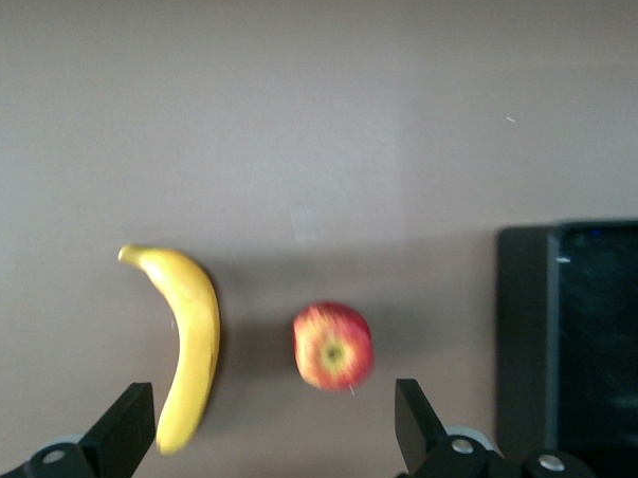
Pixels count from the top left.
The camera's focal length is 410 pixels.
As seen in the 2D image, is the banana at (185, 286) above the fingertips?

yes

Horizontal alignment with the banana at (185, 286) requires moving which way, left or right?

left

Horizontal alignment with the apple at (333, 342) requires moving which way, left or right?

right

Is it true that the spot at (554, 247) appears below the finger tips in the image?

no

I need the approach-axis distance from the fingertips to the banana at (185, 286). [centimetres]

~18.7 cm

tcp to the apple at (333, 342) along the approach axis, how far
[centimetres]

~16.4 cm

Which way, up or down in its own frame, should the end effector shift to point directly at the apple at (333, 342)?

down

